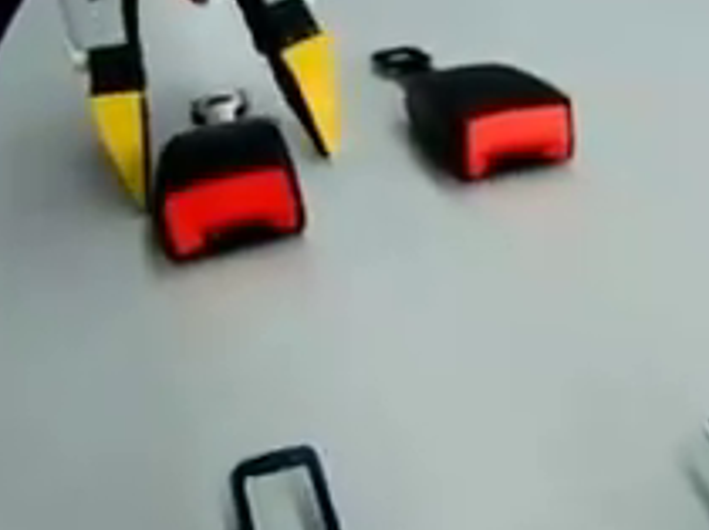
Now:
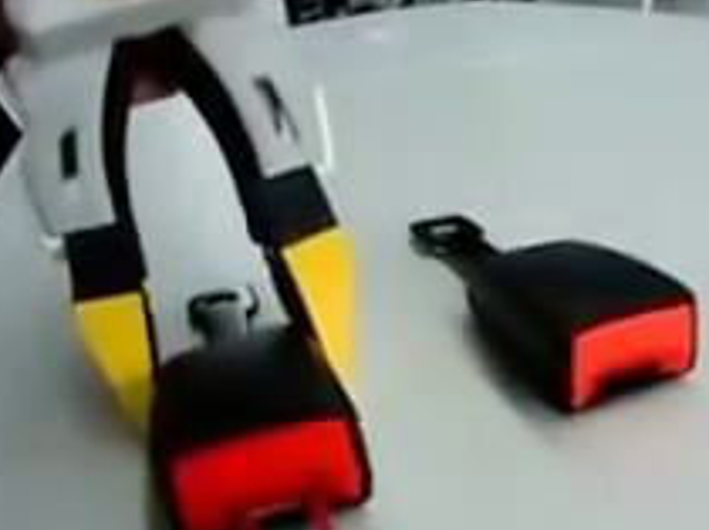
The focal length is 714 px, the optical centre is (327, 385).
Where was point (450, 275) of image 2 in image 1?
[397, 90]
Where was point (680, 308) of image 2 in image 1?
[557, 108]
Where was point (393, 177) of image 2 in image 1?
[367, 17]
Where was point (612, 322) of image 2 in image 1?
[500, 113]
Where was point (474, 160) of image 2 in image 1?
[441, 5]
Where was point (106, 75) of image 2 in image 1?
out of view
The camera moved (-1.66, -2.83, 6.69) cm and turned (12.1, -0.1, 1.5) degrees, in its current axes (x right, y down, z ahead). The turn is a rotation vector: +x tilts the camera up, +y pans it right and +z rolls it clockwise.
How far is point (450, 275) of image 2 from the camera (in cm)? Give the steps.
In image 1: (397, 90)
Lens distortion: too large to triangulate
Depth ~ 28.1 cm
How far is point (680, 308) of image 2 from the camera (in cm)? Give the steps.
In image 1: (557, 108)
Lens distortion: too large to triangulate
Depth ~ 18.0 cm
